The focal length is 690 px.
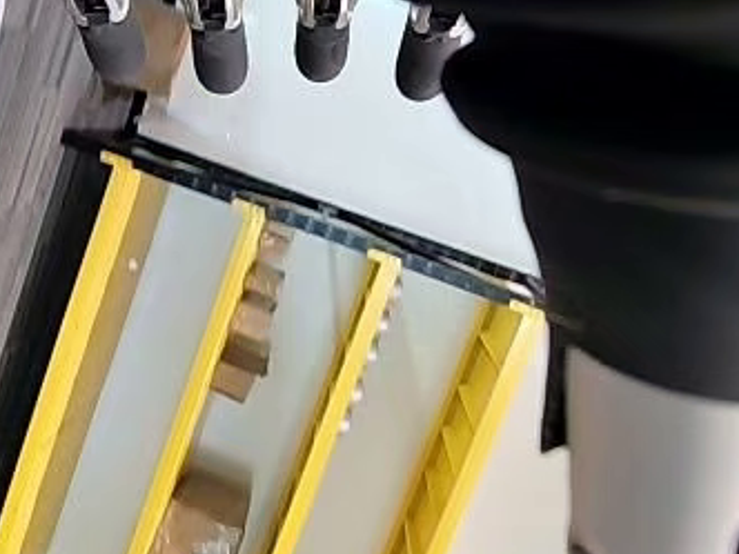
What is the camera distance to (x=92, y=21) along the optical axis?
0.14 metres

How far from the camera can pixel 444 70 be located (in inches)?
2.77

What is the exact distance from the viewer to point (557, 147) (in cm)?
5.9

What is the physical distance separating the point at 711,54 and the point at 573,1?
0.033 ft

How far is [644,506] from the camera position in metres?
0.07

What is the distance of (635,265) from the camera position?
61 mm

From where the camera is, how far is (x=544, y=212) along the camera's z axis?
66mm

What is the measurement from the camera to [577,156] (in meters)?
0.06

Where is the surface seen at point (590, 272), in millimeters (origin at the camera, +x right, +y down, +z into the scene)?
(19, -1, 64)

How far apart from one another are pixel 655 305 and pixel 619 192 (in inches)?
0.41

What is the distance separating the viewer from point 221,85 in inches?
7.41

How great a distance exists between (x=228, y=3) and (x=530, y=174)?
11.7cm

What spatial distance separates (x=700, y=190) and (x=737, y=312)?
11 millimetres

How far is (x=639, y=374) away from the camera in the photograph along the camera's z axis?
0.07 m

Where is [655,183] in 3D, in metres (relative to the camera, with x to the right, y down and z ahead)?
(0.021, -0.007, 0.056)

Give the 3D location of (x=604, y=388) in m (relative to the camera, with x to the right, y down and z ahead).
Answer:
(0.021, 0.010, 0.070)
